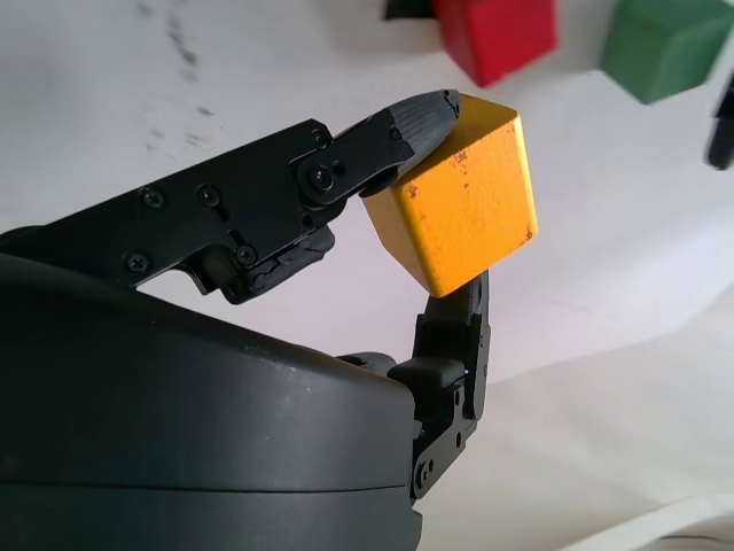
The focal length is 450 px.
| the spot at (x=413, y=18) camera range | 24.5 centimeters |
| the spot at (x=663, y=435) z-depth | 70.1 centimeters |
| depth reading for the spot at (x=155, y=164) | 26.5 centimeters |
| depth to the spot at (x=258, y=96) | 25.3 centimeters |
